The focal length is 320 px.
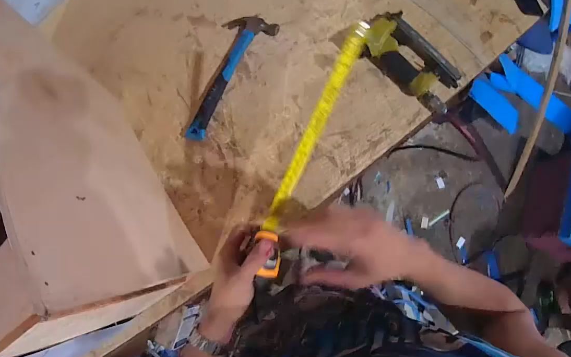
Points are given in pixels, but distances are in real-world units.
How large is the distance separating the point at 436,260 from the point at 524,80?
1647 mm

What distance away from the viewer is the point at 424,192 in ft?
4.511

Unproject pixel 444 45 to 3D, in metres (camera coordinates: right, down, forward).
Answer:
(0.338, -0.281, 0.579)

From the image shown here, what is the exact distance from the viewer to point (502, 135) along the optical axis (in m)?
1.393

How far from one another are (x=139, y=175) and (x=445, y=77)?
23.55 inches

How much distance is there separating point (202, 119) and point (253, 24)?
0.766 feet

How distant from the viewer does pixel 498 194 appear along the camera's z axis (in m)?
1.310

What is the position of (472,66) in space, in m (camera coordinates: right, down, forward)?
(0.397, -0.234, 0.566)

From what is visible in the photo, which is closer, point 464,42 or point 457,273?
point 457,273

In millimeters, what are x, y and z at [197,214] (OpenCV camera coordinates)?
(-158, 66, 561)

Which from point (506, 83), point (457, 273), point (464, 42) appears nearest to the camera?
point (457, 273)

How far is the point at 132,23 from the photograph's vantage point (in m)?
0.665

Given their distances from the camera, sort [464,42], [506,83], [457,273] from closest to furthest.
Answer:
[457,273]
[464,42]
[506,83]

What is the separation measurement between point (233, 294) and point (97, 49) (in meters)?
0.699

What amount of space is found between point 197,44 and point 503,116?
1.487 metres

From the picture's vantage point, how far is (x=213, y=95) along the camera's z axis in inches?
22.96

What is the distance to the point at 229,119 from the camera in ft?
1.935

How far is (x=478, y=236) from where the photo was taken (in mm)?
1329

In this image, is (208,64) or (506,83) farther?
(506,83)

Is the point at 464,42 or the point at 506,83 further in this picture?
the point at 506,83

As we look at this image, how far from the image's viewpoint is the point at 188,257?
21.04 inches

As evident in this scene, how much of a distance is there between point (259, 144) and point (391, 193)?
981 millimetres

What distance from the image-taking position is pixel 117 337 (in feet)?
1.716
